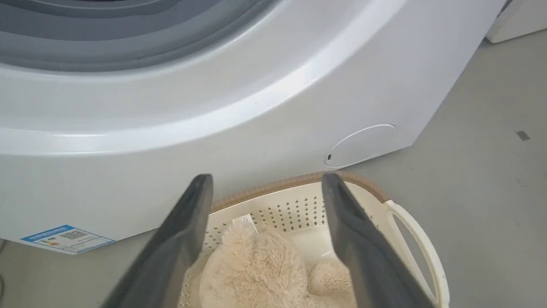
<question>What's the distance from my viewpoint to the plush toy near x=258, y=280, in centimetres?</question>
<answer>approximately 29.7cm</answer>
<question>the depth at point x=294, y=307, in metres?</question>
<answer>approximately 0.300m</answer>
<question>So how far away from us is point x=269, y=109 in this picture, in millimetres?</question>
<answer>approximately 279mm</answer>
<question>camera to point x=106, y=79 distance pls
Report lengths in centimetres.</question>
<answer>approximately 22.4cm</answer>
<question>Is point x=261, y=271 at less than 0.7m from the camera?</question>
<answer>yes</answer>
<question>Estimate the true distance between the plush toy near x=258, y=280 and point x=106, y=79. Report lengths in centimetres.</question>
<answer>approximately 24.4cm</answer>
